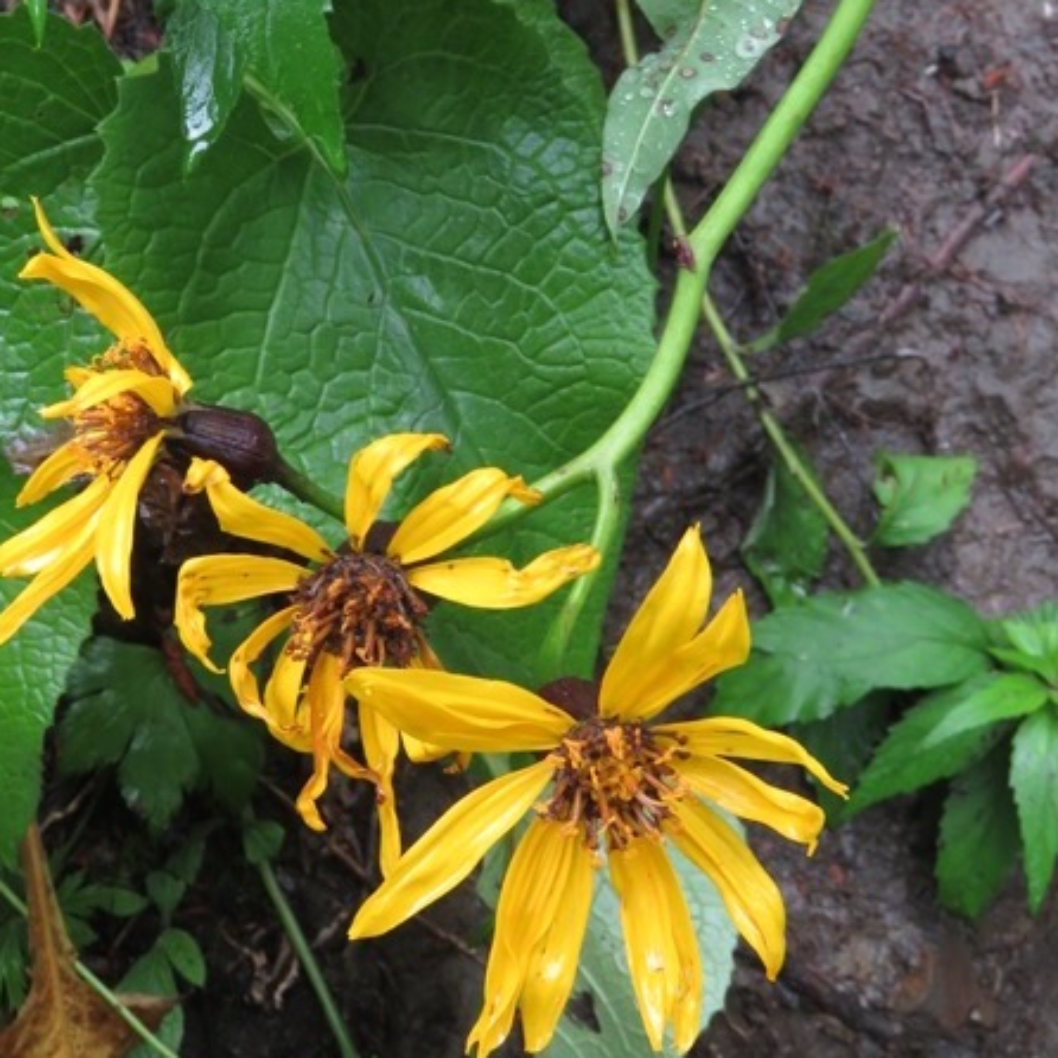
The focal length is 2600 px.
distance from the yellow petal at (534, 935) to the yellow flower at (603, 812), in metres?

about 0.021m

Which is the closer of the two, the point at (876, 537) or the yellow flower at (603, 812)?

the yellow flower at (603, 812)

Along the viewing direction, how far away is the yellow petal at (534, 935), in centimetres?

about 37.5cm

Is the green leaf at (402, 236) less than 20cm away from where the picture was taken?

nope

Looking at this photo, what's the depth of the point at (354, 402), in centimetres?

about 44.2cm

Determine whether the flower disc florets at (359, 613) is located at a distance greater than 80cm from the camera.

nope

